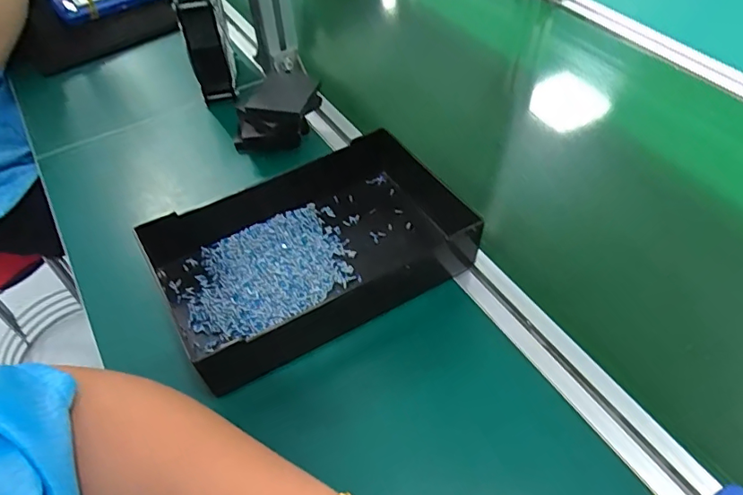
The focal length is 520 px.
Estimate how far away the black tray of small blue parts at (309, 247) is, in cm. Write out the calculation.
Edge pixels: (180, 341), (479, 217)
Real span: about 29.0 cm
Span in pixels = sqrt((479 - 180)^2 + (341 - 217)^2) = 324 px
Depth = focal length * real span / span in pixels = 520 * 29.0 / 324 = 46.5 cm
